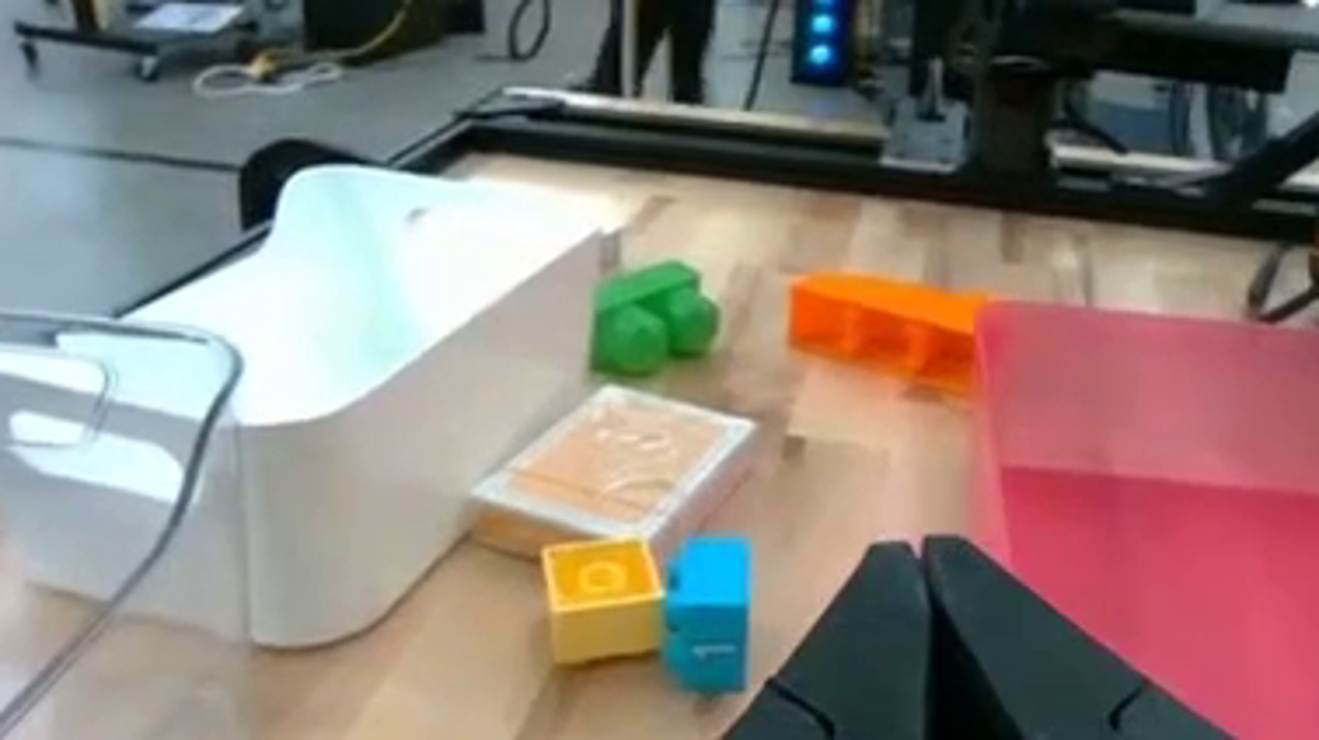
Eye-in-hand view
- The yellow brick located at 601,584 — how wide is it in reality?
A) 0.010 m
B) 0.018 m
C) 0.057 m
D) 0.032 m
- D
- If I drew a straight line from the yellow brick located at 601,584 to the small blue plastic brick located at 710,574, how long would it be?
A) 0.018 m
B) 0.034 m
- B
